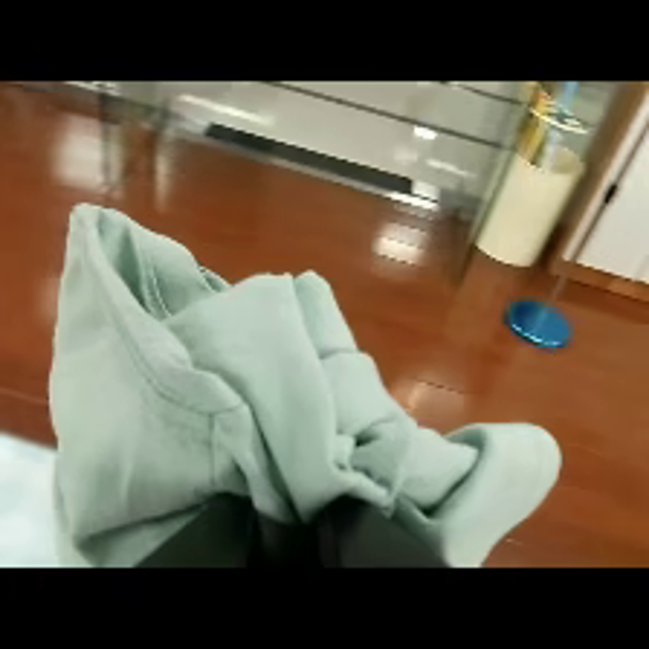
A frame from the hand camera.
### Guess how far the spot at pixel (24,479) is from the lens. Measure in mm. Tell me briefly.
763 millimetres, roughly.

